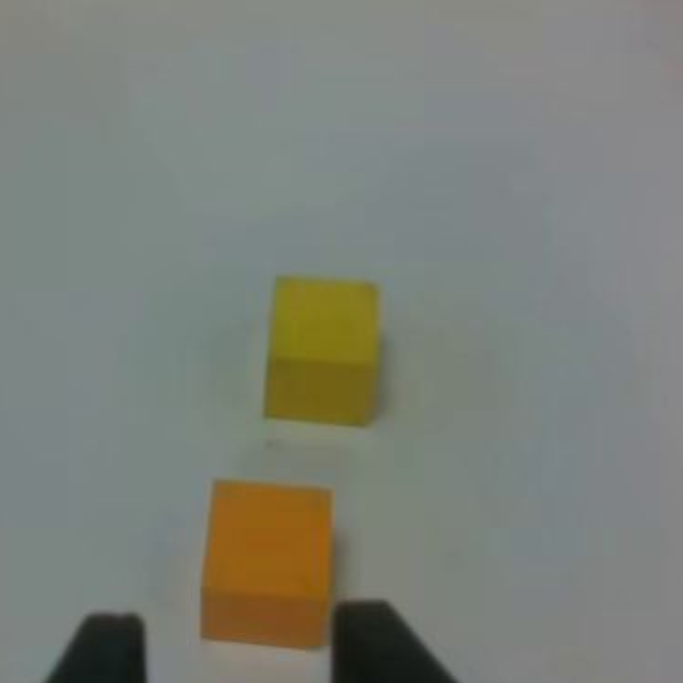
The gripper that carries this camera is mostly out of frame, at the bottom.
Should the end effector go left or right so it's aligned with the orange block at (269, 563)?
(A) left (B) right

(B)

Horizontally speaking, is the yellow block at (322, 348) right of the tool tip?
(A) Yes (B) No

(A)

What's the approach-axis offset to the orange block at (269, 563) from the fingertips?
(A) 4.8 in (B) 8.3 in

(B)

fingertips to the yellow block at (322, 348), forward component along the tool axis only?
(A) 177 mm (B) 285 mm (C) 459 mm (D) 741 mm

(B)

